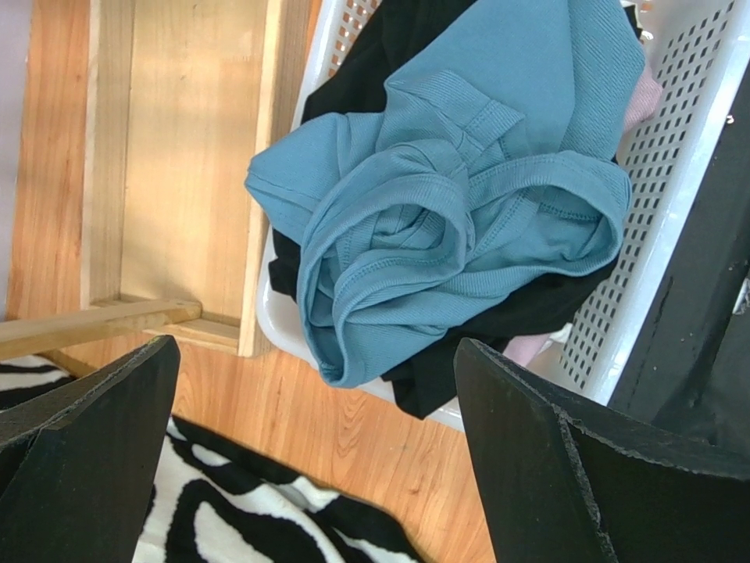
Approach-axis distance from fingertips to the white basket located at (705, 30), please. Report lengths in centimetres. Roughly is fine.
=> 26cm
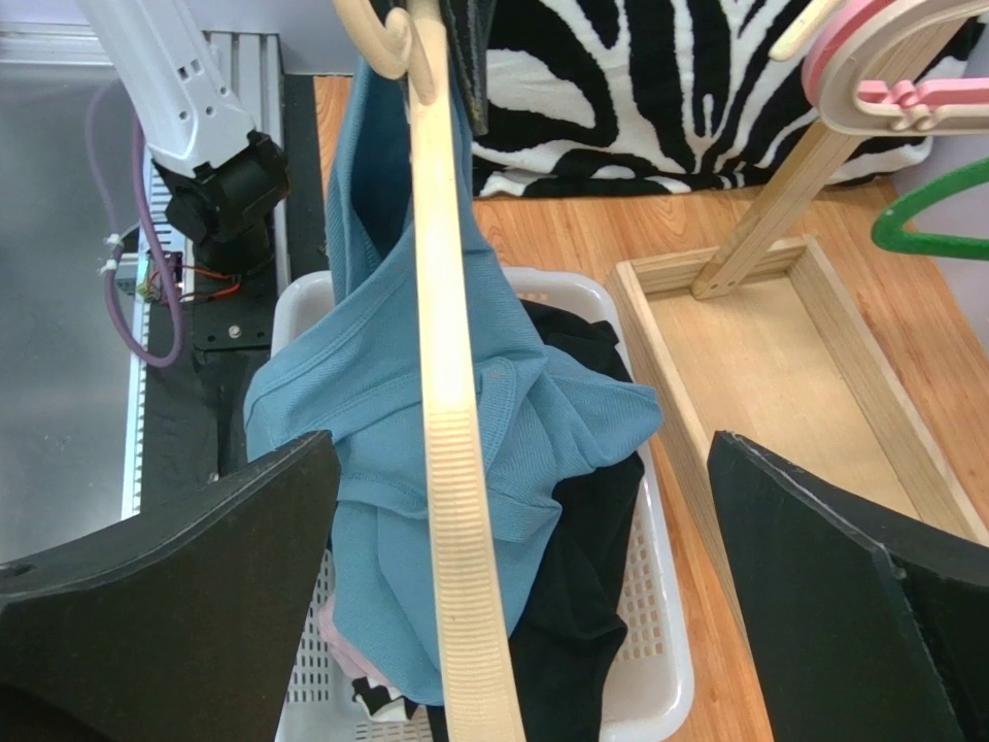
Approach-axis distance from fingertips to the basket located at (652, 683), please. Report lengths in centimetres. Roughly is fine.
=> 3cm
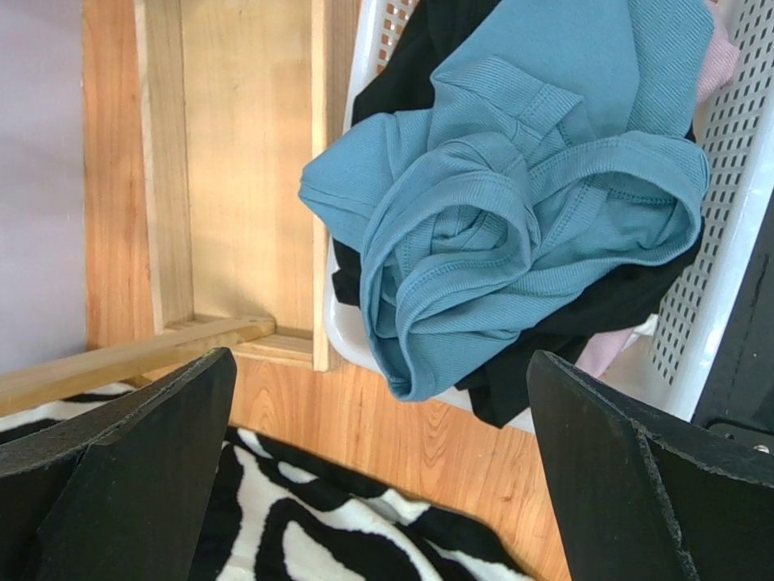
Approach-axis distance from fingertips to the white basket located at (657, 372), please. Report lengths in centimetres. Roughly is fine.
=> 11cm
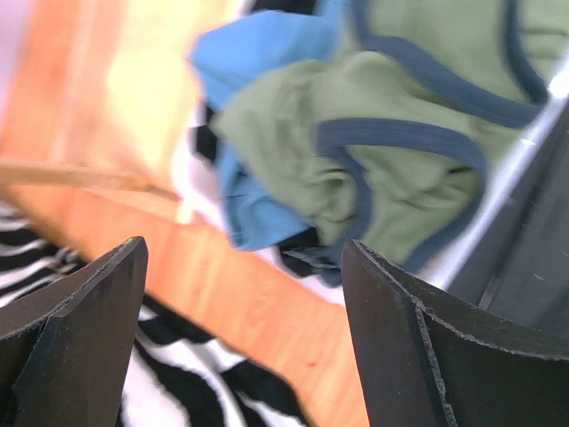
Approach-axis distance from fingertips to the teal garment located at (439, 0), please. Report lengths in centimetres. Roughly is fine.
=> 17cm
